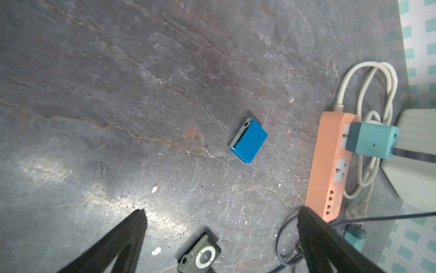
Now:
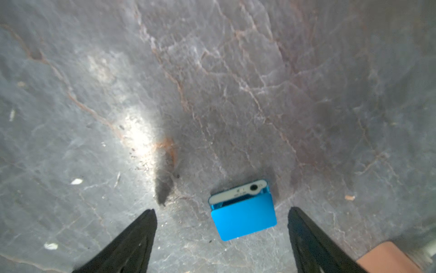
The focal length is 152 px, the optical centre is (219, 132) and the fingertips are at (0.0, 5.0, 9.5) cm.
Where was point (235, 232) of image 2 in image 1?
[251, 154]
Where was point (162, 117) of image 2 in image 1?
[183, 117]
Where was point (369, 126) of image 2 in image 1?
[276, 60]
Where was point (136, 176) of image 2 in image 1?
[185, 162]
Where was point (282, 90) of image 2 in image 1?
[229, 67]
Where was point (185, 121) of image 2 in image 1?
[195, 111]
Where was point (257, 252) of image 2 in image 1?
[270, 165]
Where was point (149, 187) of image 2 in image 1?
[195, 163]
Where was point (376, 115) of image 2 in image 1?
[275, 53]
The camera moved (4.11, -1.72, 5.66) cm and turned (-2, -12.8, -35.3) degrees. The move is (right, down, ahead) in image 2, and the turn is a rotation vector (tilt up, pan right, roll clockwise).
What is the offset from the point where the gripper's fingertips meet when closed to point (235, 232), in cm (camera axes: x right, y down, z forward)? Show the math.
Same point in image 1: (251, 154)
Lens distortion: small
With the camera's turn undone = (251, 154) rotated by (2, 12.8, 35.3) degrees = (268, 176)
Parallax in y = 176 - 232 = -56 px
Pixels from centre = 176 - 132 = 44 px
Depth = (focal length * move down - pixels from centre * move ahead) / parallax = (152 * (-1.72) - 44 * 5.66) / (-56) = (-261.44 - 249.04) / (-56) = -510.48 / (-56) = 9.1 cm
Right of the camera ~ 0.9 cm
Down from the camera ~ 5.6 cm
Offset = (right, down, depth) - fingertips = (0.9, 5.6, 9.1) - (0.0, 5.0, 9.5) = (0.9, 0.6, -0.4) cm
Between the fingers? yes
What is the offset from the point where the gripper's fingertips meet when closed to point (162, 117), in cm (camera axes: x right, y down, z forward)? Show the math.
Same point in image 1: (183, 117)
Lens distortion: small
With the camera's turn undone = (183, 117) rotated by (2, 12.8, 35.3) degrees = (232, 104)
Parallax in x = 232 - 162 = 70 px
Pixels from centre = 232 - 219 = 13 px
Depth = (focal length * move right - pixels from centre * move ahead) / parallax = (152 * 4.11 - 13 * 5.66) / 70 = (624.72 - 73.58) / 70 = 551.14 / 70 = 7.9 cm
Right of the camera = (x - centre x) * depth / focal length = (162 - 219) * 7.9 / 152 = -3.0 cm
Down from the camera = (y - centre y) * depth / focal length = (117 - 132) * 7.9 / 152 = -0.8 cm
Offset = (right, down, depth) - fingertips = (-3.0, -0.8, 7.9) - (0.0, 5.0, 9.5) = (-3.0, -5.8, -1.6) cm
Between the fingers? no
